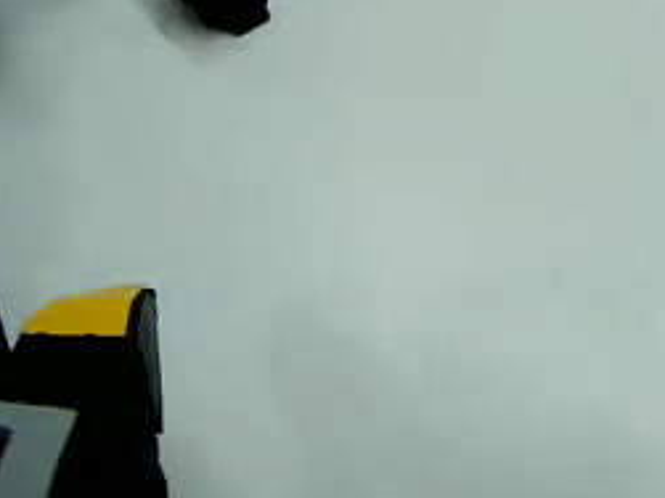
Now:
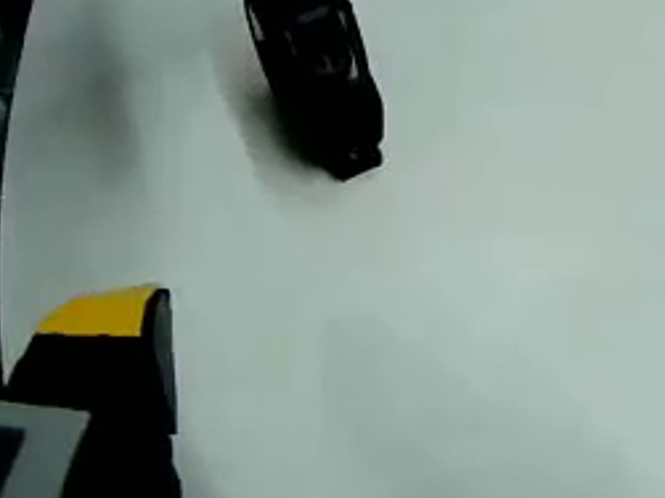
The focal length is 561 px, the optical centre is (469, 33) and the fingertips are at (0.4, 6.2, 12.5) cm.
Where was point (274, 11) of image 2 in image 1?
out of view
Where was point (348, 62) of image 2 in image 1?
out of view
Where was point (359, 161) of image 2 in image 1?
[252, 17]
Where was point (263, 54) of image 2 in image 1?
out of view
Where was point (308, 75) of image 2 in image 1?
out of view
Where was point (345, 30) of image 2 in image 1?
out of view
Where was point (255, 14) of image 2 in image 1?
out of view
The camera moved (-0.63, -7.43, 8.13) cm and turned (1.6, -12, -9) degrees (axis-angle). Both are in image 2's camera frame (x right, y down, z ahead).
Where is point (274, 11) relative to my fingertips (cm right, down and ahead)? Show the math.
In image 1: out of view, so can't triangulate
Depth by eye ~ 24.1 cm
Right of the camera ~ -8.8 cm
Down from the camera ~ -1.0 cm
Offset = (right, down, depth) - fingertips = (-8.8, -1.0, 24.1) - (0.4, 6.2, 12.5) = (-9.2, -7.2, 11.6) cm
If I closed now, would that point be between the fingertips? no
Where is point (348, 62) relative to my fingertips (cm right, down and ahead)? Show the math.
In image 1: out of view, so can't triangulate
Depth by eye ~ 24.8 cm
Right of the camera = (x - centre x) * depth / focal length = (348 - 469) * 24.8 / 561 = -5.3 cm
Down from the camera = (y - centre y) * depth / focal length = (62 - 33) * 24.8 / 561 = 1.3 cm
Offset = (right, down, depth) - fingertips = (-5.3, 1.3, 24.8) - (0.4, 6.2, 12.5) = (-5.7, -4.9, 12.3) cm
If I closed now, would that point be between the fingertips? no
